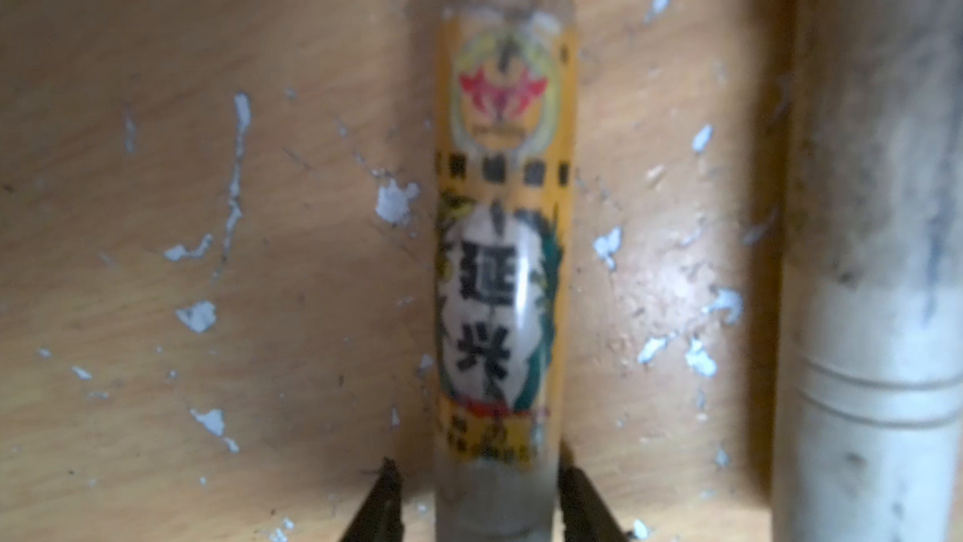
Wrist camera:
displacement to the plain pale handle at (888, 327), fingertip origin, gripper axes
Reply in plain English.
The TCP reaches the plain pale handle at (888, 327) after a tool-frame translation of 58 millimeters to the right, 53 millimeters up and 15 millimeters back.
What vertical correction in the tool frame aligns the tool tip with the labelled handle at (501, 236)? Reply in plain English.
In the tool frame, the up-or-down offset from the tool line to the labelled handle at (501, 236) is 62 millimeters up.
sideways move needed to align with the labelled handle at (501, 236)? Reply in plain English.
Taken left-right from the claw, the labelled handle at (501, 236) is located 4 millimeters to the right.
